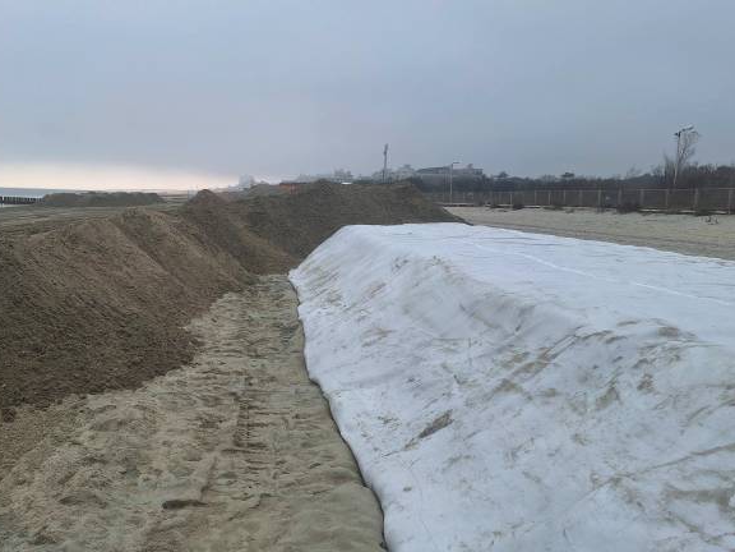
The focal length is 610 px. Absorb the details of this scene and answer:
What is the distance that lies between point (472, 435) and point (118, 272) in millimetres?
7731

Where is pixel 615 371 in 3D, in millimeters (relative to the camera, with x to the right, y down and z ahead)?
(1593, 611, 3971)

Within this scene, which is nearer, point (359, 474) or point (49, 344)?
point (359, 474)

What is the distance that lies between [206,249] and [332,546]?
13785 millimetres

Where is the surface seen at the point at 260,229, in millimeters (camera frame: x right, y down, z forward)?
(-4257, -1856, 24219)

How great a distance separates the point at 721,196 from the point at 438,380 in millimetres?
35574

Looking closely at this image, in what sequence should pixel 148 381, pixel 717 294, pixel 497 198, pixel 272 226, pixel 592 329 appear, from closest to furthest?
1. pixel 592 329
2. pixel 717 294
3. pixel 148 381
4. pixel 272 226
5. pixel 497 198

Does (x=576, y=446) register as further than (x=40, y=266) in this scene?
No

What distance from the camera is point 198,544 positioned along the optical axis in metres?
3.86

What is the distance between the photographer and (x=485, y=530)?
3422 millimetres

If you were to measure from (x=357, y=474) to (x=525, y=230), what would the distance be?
2304cm

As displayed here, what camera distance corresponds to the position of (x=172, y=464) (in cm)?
495

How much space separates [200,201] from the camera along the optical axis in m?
22.4

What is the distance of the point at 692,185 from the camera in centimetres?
4552

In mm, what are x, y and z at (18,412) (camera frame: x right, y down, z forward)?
(-3188, 1240, 5488)

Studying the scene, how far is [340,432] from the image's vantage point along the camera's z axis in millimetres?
5573

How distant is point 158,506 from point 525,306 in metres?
3.38

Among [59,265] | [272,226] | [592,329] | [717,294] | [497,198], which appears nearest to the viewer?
[592,329]

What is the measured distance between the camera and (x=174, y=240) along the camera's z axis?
14.7 m

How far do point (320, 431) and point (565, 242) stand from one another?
706 cm

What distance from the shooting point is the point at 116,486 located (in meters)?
4.52

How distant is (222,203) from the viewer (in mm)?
24612

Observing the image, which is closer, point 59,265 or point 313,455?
point 313,455
